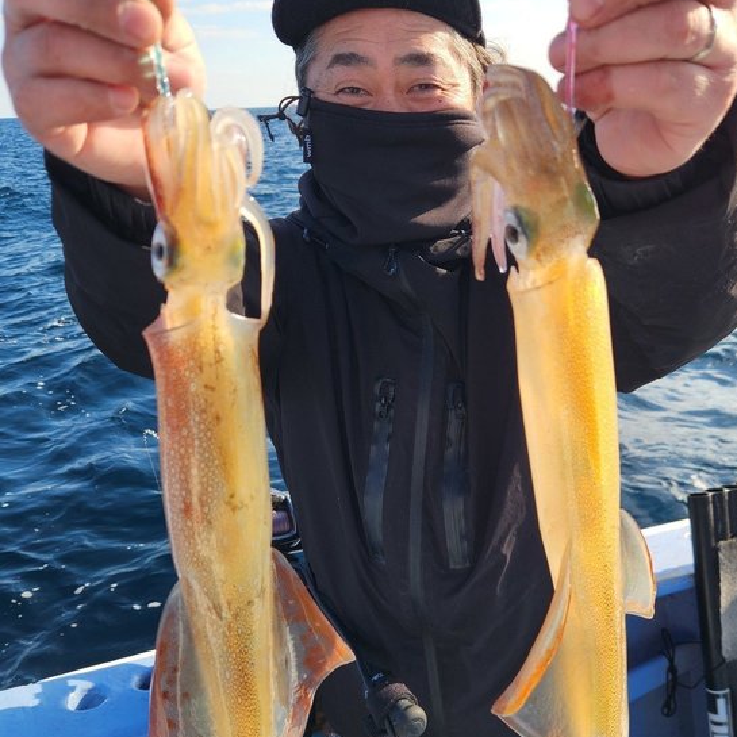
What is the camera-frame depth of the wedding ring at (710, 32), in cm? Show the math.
Edges: (711, 4), (696, 64)
Real size across the view ≈ 2.2 cm
Size in the image = sqrt((711 - 696)^2 + (64 - 4)^2) = 62 px
Focal length ≈ 770 px
Depth = focal length * real size / size in the image = 770 * 2.2 / 62 = 27.3 cm
